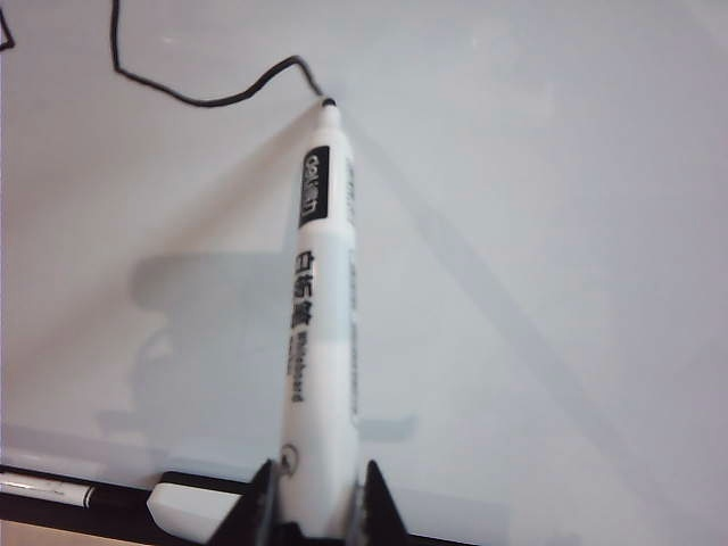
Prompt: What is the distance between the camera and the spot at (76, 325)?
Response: 0.284 meters.

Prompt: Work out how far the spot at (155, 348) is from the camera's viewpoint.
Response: 0.287 meters.

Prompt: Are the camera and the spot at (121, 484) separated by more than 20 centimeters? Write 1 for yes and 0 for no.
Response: 1

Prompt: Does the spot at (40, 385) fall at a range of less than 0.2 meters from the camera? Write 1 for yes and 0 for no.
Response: 0

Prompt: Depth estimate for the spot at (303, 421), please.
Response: 0.096 meters.

